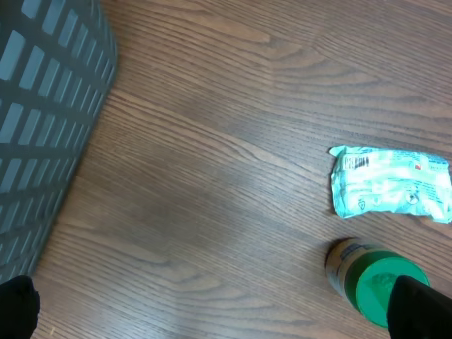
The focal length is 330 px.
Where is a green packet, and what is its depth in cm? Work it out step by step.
Location: (386, 180)
Endpoints: (390, 211), (393, 150)
Size in pixels = √((393 - 390)² + (211 - 150)²) = 61 px
Real size ≈ 6.6 cm
Distance = focal length · real size / size in pixels = 330 · 6.6 / 61 = 35.7 cm
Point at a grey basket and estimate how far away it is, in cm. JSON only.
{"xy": [8, 71], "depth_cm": 17.5}
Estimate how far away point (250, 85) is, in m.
0.374
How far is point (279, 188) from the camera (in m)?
0.375
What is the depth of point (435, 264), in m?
0.365
